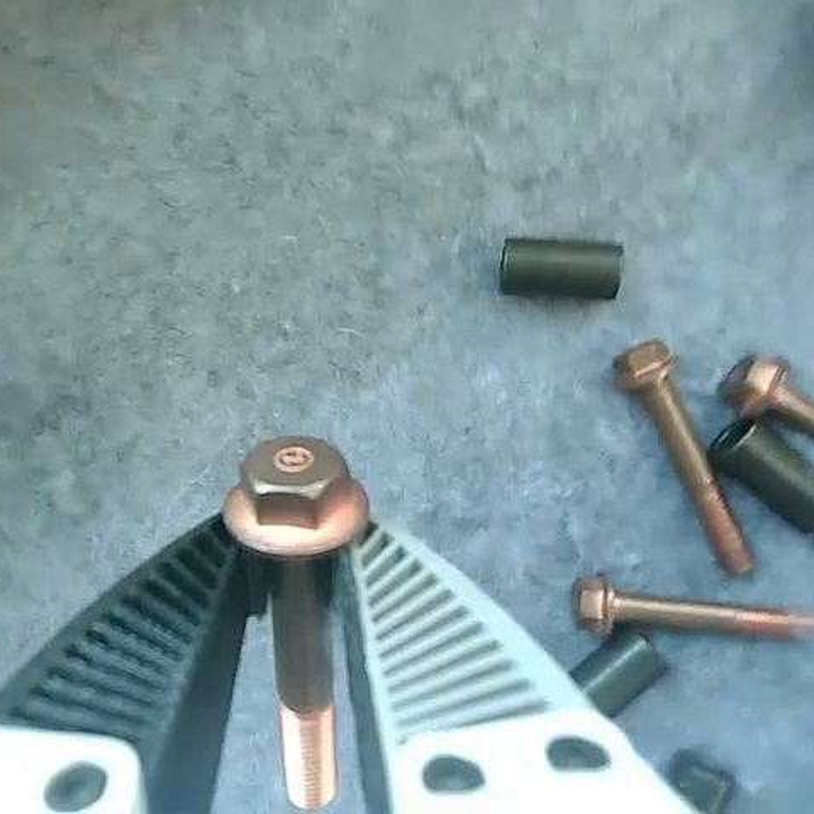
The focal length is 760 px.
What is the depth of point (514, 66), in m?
0.24
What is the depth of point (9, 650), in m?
0.29
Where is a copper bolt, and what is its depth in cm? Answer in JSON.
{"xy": [602, 606], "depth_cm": 23.2}
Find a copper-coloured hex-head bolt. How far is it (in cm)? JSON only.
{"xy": [758, 389], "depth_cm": 21.9}
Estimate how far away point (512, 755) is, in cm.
7.5
